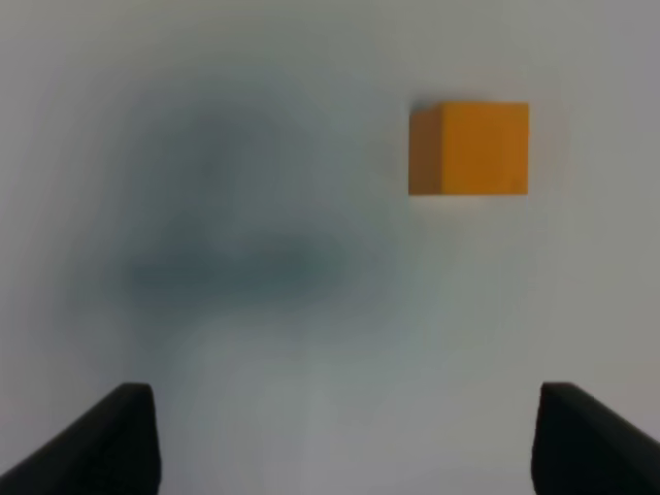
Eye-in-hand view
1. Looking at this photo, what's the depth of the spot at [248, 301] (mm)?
about 211 mm
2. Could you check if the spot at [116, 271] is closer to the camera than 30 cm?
yes
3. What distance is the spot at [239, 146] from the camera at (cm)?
about 21.5 cm
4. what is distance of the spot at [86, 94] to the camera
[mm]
about 207 mm
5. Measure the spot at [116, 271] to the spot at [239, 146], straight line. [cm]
about 5.8 cm
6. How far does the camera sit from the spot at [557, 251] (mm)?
about 236 mm
